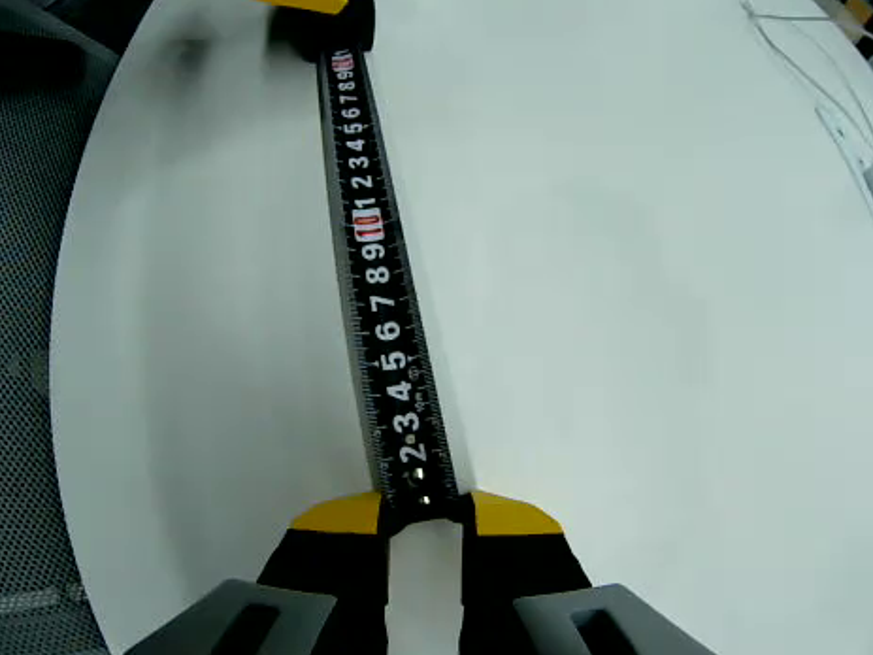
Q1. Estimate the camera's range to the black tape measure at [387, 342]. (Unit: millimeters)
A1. 121 mm.

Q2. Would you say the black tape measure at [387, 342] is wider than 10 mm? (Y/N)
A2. Y.

